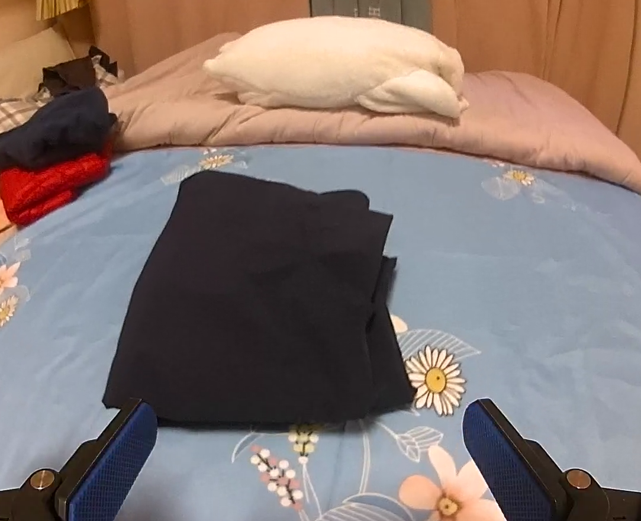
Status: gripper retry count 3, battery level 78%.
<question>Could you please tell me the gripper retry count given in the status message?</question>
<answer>The gripper retry count is 3.</answer>
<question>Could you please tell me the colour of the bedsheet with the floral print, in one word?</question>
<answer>Blue</answer>
<question>Can you tell me whether point (140,362) or point (517,173) is closer to the camera?</question>
<answer>point (140,362)</answer>
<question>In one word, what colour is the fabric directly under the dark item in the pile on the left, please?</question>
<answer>Red</answer>
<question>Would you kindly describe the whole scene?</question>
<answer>A folded dark piece of fabric lies on a bed with a flower-patterned sheet, between two gripper fingers at the bottom of the view. Behind it, a white plush item rests on a pink quilt. A small pile of dark and red fabric sits at the left.</answer>
